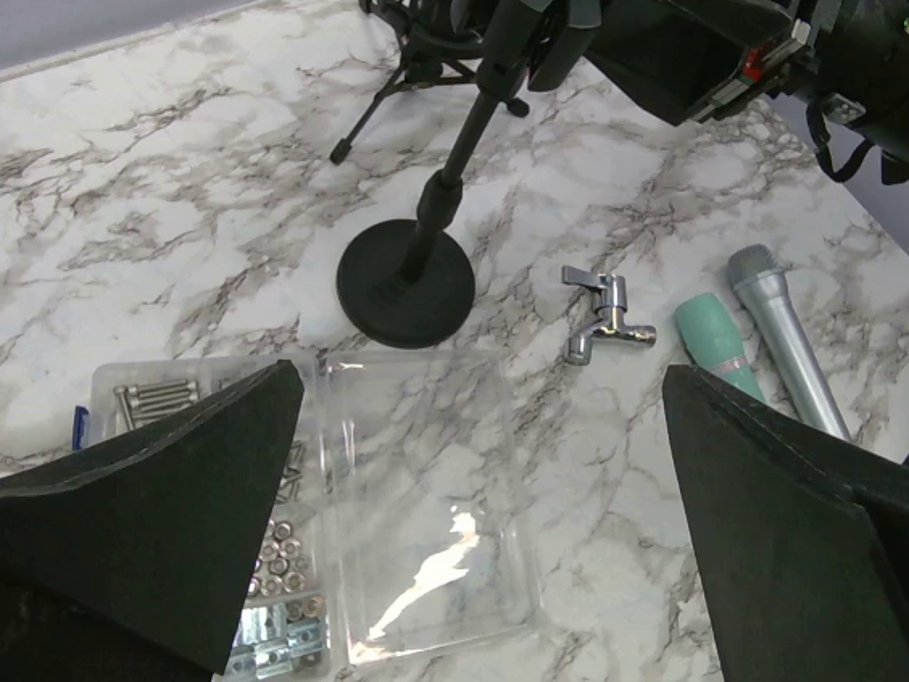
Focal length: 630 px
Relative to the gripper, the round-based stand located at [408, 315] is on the left.
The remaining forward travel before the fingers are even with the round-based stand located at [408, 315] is 22 centimetres.
